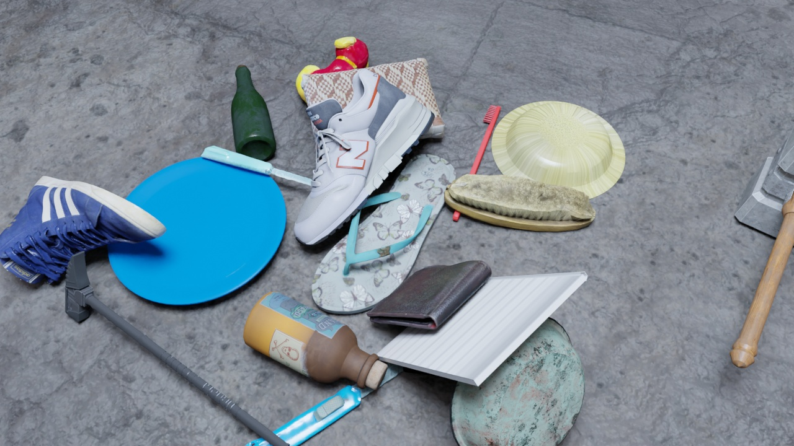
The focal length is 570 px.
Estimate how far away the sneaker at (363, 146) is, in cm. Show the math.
Edge pixels: (415, 97), (294, 235)
True span parallel to the image plane ≈ 22.9 cm
Span in pixels = √((415 − 294)² + (235 − 97)²) = 184 px
Distance from the camera = focal length × true span / span in pixels = 570 × 22.9 / 184 = 70.9 cm
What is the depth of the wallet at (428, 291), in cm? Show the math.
Edge pixels: (366, 314), (491, 270)
True span parallel to the image plane ≈ 14.5 cm
Span in pixels = √((491 − 366)² + (314 − 270)²) = 133 px
Distance from the camera = focal length × true span / span in pixels = 570 × 14.5 / 133 = 62.1 cm
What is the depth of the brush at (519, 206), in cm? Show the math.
Edge pixels: (446, 192), (595, 214)
True span parallel to the image plane ≈ 19.2 cm
Span in pixels = √((595 − 446)² + (214 − 192)²) = 151 px
Distance from the camera = focal length × true span / span in pixels = 570 × 19.2 / 151 = 72.5 cm
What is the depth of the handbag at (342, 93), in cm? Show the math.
Edge pixels: (308, 106), (431, 87)
True span parallel to the image plane ≈ 17.6 cm
Span in pixels = √((431 − 308)² + (106 − 87)²) = 124 px
Distance from the camera = focal length × true span / span in pixels = 570 × 17.6 / 124 = 80.9 cm
